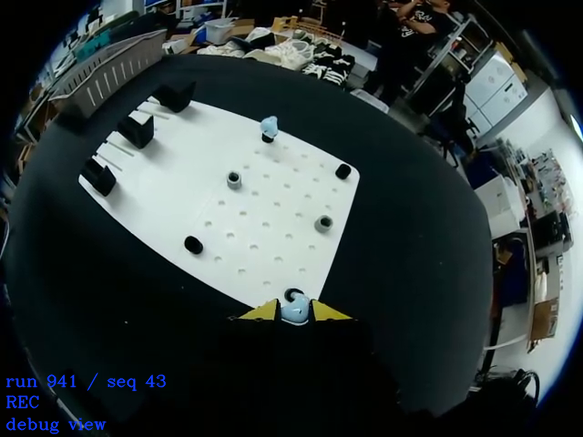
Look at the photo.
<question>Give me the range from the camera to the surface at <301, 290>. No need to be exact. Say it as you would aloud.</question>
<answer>one hundred twenty-seven millimetres</answer>
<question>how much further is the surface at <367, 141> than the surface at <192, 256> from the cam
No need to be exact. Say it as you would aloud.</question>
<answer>ninety-six millimetres</answer>
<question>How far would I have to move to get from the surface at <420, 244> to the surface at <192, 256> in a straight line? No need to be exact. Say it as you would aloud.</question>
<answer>two hundred thirty-two millimetres</answer>
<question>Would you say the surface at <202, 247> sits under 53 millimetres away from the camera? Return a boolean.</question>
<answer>false</answer>
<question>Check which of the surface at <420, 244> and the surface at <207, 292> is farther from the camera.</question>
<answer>the surface at <420, 244></answer>
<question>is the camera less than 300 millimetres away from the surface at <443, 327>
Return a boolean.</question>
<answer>true</answer>
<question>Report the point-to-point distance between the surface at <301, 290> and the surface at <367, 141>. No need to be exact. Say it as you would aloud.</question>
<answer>two hundred seven millimetres</answer>
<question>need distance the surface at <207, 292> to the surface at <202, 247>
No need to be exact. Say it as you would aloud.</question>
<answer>thirty-five millimetres</answer>
